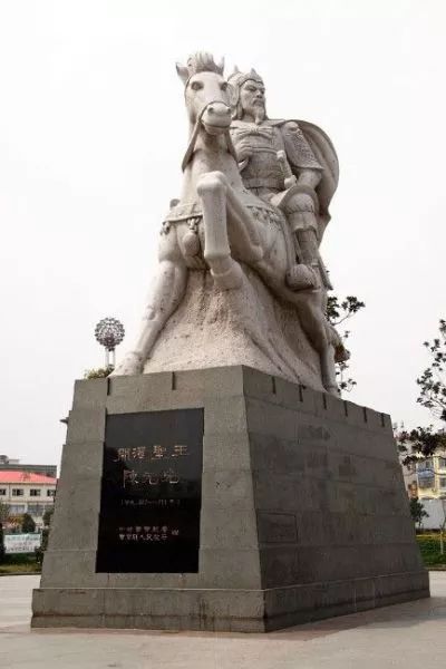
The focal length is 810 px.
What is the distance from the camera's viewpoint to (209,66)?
9070 millimetres

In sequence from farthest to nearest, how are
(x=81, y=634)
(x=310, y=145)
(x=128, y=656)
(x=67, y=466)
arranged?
1. (x=310, y=145)
2. (x=67, y=466)
3. (x=81, y=634)
4. (x=128, y=656)

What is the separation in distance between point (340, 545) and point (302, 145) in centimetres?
525

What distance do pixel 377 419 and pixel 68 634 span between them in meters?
5.19

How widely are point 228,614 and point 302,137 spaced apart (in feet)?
21.5

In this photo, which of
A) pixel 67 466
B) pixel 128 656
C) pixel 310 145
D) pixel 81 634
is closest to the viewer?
pixel 128 656

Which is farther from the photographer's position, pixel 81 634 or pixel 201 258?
pixel 201 258

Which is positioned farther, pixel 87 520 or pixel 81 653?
pixel 87 520

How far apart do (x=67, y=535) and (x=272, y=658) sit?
9.61ft

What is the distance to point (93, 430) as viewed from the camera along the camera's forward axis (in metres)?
7.99

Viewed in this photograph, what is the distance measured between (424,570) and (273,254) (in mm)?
4635

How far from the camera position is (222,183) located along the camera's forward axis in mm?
8031

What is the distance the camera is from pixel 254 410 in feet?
24.6

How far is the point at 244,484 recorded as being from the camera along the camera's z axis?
7.11 m

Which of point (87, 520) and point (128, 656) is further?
point (87, 520)

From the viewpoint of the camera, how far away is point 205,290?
875 centimetres

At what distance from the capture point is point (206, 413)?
7.54m

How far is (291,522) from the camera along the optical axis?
24.8 feet

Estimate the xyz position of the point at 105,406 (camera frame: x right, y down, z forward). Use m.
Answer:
(-1.16, 0.71, 8.04)

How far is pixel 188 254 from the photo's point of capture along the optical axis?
861 centimetres

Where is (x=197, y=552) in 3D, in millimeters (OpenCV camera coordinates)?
(-218, 1895, 7062)

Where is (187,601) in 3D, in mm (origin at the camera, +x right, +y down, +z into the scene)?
(-294, 2238, 6809)

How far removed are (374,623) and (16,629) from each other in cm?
323
